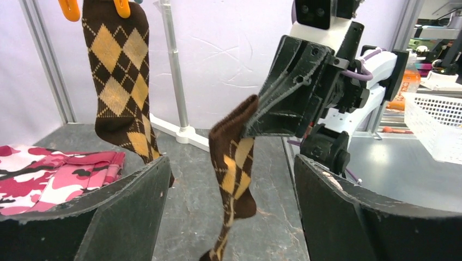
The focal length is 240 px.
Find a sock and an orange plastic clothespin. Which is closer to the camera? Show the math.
Sock: at (116, 35), depth ≈ 28.3 cm
Orange plastic clothespin: at (74, 16), depth ≈ 25.2 cm
Comparison: 25.2 < 28.3
Closer to the camera: orange plastic clothespin
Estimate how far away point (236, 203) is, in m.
0.23
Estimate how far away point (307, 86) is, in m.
0.25
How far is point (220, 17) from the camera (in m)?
0.65
